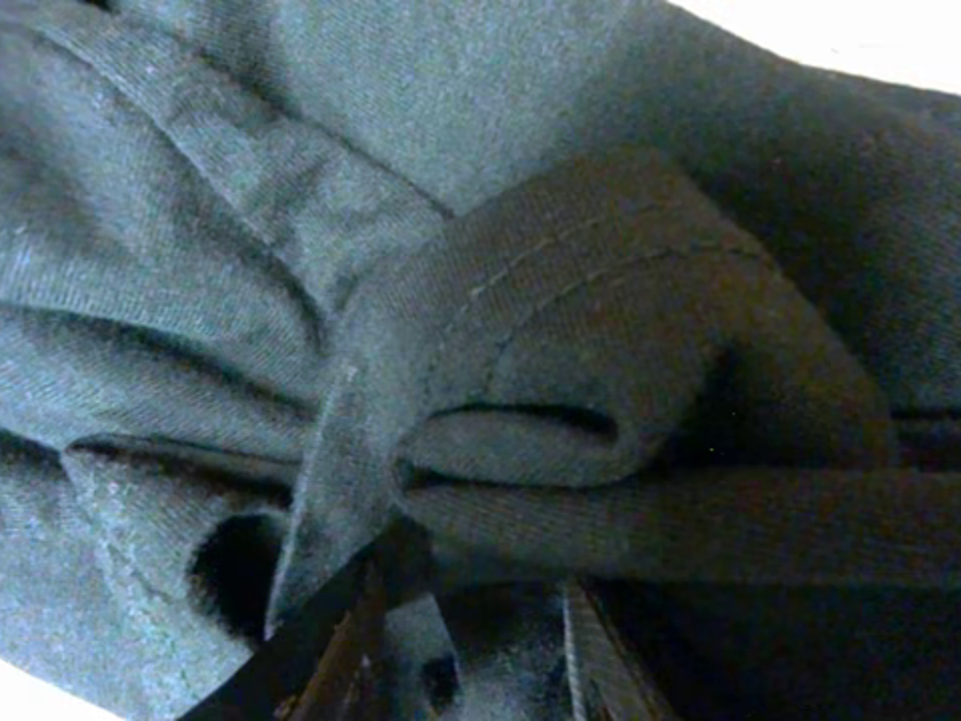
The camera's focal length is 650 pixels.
Question: How far must I translate sideways so my jaws align with the shirt seen at <599, 381>? [cm]
Answer: Right 1.6 cm.

Question: Check the wrist cam and decide if the hand goes up or down to aim at the shirt seen at <599, 381>.
Answer: Up.

